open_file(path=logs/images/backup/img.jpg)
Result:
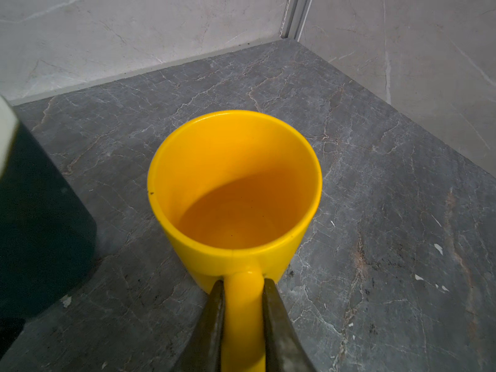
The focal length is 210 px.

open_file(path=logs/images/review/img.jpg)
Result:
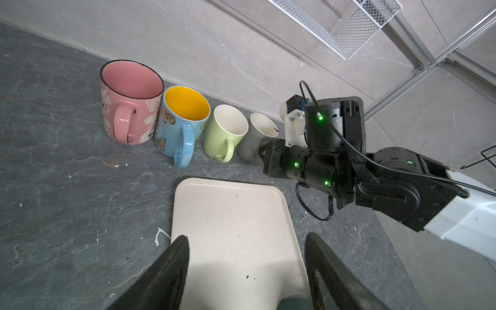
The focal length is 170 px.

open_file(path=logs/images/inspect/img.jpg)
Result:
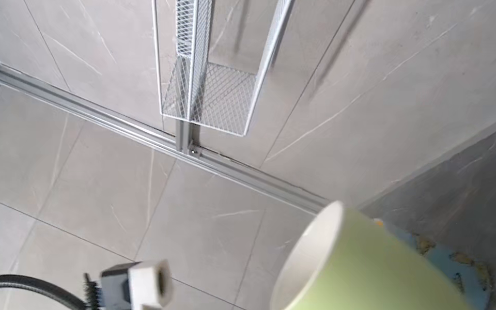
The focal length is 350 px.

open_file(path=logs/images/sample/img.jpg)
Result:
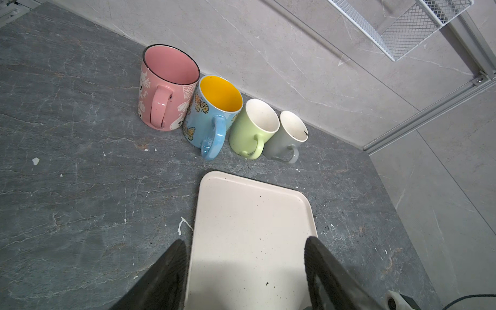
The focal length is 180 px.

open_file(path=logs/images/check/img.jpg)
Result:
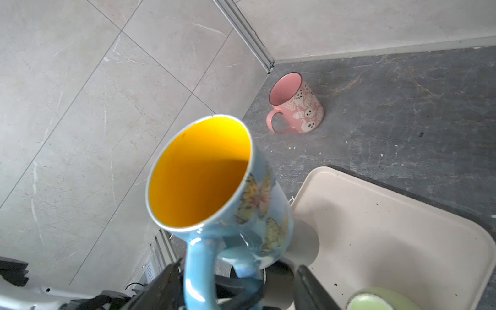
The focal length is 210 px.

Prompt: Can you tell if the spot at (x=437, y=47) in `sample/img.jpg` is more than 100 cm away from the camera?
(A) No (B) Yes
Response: A

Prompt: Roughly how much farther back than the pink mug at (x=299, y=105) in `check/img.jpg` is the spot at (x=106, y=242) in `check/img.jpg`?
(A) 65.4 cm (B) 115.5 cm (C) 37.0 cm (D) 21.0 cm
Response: D

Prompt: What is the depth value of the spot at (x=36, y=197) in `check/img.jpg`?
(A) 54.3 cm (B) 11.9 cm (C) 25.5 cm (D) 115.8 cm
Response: A

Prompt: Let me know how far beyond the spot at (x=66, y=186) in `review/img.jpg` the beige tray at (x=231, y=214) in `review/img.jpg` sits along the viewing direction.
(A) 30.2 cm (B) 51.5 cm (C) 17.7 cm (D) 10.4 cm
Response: D

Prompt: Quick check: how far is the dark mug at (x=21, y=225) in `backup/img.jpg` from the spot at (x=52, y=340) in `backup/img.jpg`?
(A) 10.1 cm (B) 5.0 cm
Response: A

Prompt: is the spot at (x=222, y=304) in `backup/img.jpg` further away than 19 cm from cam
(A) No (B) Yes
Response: A

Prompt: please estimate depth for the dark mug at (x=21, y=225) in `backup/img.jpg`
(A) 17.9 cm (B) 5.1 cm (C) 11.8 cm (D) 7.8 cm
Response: D

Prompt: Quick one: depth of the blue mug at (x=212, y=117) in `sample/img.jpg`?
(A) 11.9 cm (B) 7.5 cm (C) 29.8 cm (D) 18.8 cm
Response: C

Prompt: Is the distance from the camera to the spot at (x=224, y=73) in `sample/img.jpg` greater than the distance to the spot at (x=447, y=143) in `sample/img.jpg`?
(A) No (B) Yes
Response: A

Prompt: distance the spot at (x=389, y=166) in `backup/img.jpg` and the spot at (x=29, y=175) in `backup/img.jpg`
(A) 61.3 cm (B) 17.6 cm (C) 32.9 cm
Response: C

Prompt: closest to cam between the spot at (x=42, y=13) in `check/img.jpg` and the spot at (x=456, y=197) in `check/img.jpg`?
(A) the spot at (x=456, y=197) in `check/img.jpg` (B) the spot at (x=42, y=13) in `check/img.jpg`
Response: A

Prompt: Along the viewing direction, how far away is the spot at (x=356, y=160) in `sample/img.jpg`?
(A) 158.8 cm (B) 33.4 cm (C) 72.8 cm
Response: C

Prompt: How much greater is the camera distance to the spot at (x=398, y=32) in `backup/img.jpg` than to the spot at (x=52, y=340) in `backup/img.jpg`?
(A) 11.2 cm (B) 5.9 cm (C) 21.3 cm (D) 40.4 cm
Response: C

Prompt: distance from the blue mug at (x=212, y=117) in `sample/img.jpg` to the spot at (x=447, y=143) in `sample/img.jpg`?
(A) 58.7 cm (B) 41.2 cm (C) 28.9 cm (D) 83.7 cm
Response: D

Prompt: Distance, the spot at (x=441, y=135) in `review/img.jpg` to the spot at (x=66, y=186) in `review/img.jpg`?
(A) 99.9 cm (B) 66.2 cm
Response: A

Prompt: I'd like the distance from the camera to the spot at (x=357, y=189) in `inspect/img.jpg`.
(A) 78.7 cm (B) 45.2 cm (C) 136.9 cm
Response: A

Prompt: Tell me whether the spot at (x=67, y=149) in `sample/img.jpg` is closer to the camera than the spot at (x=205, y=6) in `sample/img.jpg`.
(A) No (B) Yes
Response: B

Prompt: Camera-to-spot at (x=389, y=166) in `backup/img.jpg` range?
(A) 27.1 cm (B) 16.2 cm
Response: A

